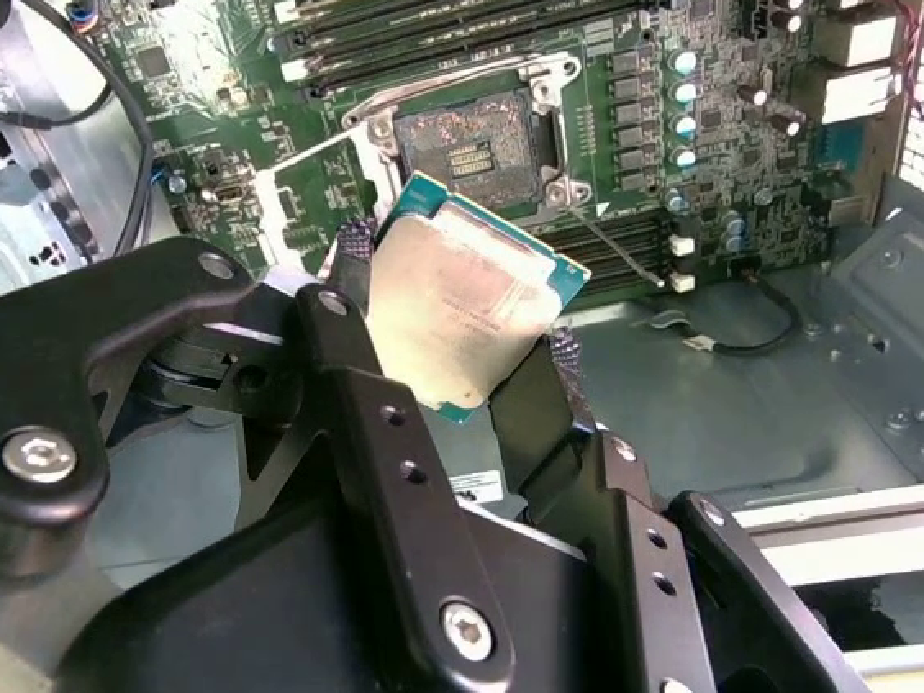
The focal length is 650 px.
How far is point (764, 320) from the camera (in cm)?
29.5
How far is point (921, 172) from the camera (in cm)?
24.2
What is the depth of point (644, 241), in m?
0.309
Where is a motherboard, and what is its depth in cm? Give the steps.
Location: (679, 112)
Edge pixels: (154, 135), (862, 135)
Apparent span = 862 - 154 = 708 px
Physical span ~ 30.3 cm
Depth = focal length * physical span / apparent span = 650 * 30.3 / 708 = 27.8 cm
